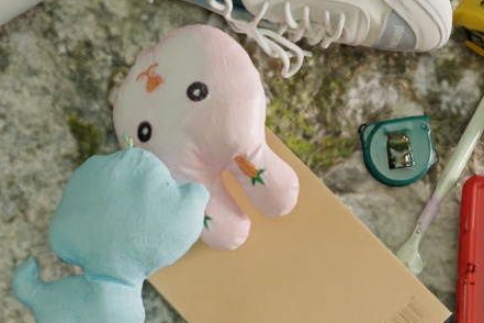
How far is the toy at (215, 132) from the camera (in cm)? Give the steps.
Endpoints: (158, 39), (287, 214)
True size: about 15.8 cm
Apparent size = sqrt((287 - 158)^2 + (214 - 39)^2) = 217 px
Focal length: about 1010 px
Distance = focal length * true size / apparent size = 1010 * 15.8 / 217 = 73.5 cm
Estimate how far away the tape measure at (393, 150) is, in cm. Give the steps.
Endpoints: (363, 159), (434, 146)
True size: about 5.6 cm
Apparent size = sqrt((434 - 363)^2 + (159 - 146)^2) = 72 px
Distance = focal length * true size / apparent size = 1010 * 5.6 / 72 = 78.6 cm
